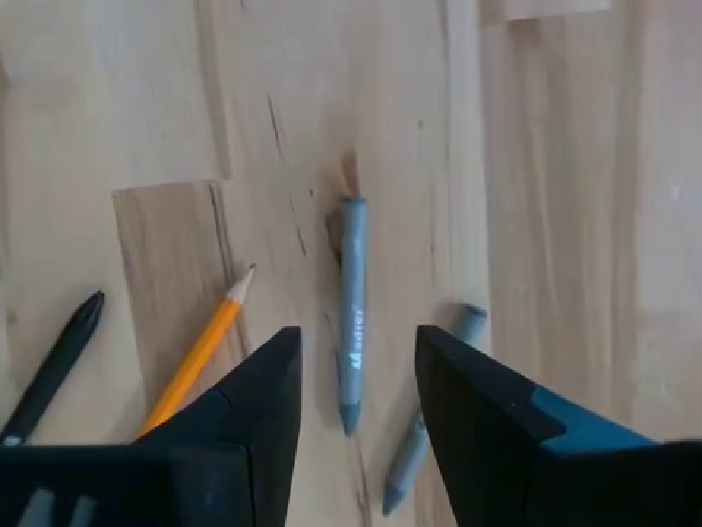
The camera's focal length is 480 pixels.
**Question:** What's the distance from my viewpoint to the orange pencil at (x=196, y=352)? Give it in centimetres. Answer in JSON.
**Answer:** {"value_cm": 16.9}

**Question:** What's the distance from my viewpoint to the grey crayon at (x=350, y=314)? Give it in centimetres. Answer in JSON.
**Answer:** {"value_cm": 17.2}

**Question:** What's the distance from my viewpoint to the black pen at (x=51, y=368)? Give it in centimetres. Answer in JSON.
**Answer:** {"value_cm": 16.6}

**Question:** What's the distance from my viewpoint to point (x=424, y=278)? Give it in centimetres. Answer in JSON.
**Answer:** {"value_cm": 17.3}

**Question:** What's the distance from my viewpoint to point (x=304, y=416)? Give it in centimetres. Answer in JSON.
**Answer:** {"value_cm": 18.0}

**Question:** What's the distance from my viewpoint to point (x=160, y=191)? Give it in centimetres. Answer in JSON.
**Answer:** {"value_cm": 16.3}

